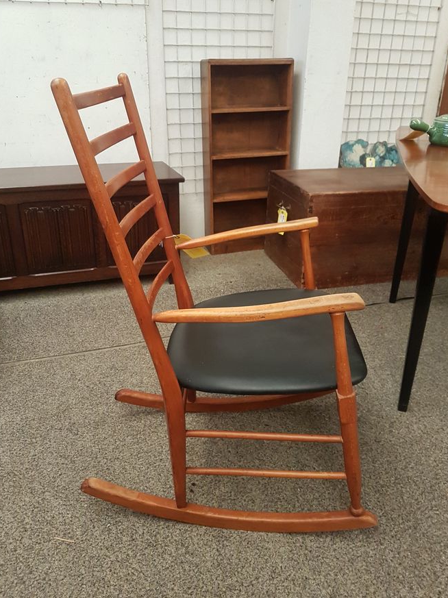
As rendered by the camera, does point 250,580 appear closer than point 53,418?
Yes

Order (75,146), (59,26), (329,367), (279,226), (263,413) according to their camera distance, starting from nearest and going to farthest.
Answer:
(75,146)
(329,367)
(279,226)
(263,413)
(59,26)

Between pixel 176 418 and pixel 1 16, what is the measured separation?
2.20 meters

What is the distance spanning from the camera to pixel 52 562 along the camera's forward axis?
108 centimetres

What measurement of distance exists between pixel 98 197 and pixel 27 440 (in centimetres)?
90

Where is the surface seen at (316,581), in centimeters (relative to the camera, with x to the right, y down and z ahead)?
(20, 61, 104)

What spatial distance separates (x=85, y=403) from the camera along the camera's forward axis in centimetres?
159

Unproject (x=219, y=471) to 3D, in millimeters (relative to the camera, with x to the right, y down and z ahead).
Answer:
(-10, 405, 1116)

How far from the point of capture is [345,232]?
7.38 feet

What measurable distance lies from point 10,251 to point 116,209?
0.52m

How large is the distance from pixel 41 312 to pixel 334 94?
6.32ft

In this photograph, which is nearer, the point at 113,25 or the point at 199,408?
the point at 199,408

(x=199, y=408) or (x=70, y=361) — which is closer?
(x=199, y=408)

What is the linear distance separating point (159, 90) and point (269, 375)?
2.09 m

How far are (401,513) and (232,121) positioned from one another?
7.17 feet

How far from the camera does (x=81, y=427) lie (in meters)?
1.48

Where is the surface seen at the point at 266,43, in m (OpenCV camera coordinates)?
(0.24, -1.44, 2.68)

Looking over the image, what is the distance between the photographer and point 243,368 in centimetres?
105

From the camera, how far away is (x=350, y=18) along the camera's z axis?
2.47 meters

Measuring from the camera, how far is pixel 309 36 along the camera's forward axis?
8.06ft

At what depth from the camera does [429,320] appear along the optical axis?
2072 millimetres

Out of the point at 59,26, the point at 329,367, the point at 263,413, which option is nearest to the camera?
the point at 329,367

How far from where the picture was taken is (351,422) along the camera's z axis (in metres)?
1.00
